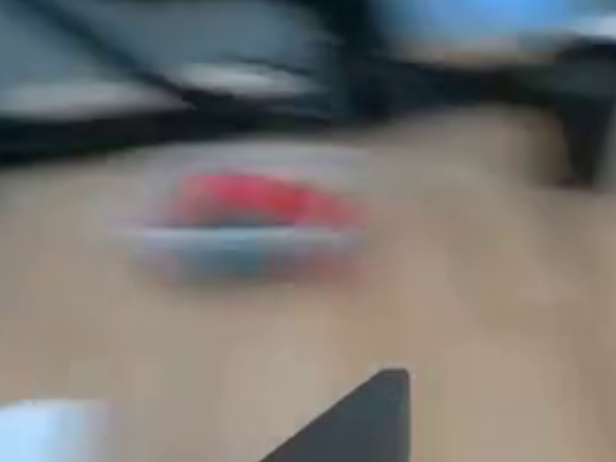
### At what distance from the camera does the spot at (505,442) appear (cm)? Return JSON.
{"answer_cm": 42.7}

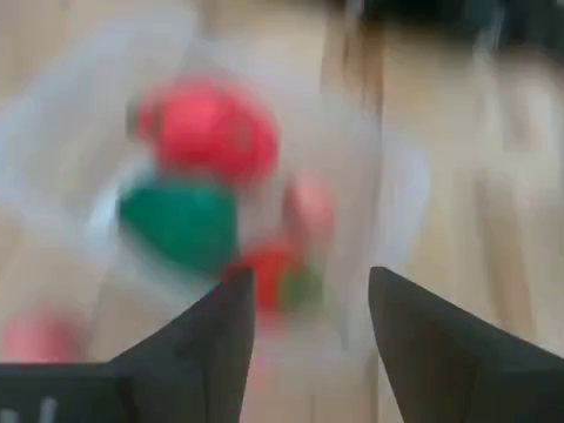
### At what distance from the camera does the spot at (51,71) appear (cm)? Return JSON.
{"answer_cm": 22.8}

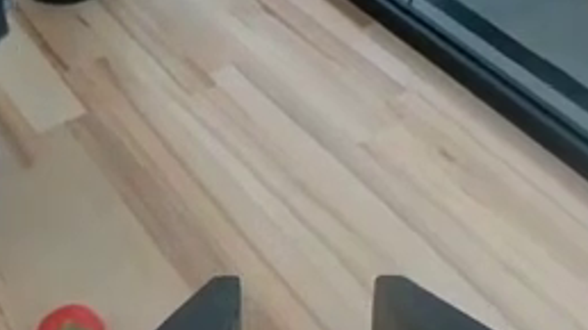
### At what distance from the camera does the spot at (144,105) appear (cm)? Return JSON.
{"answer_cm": 55.8}

